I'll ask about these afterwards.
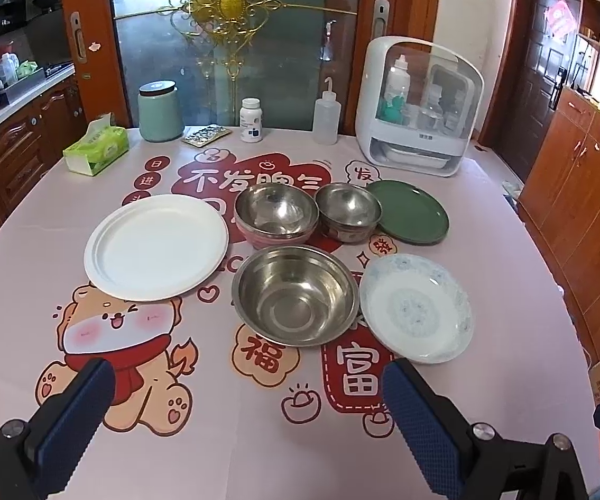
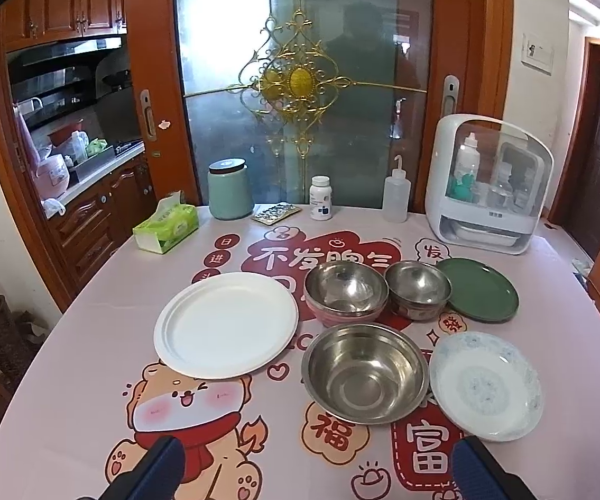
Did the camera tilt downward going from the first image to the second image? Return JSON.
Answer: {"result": "no"}
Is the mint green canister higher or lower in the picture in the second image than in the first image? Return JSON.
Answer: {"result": "lower"}
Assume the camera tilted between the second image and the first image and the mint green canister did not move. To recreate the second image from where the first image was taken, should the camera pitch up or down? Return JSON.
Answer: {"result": "up"}
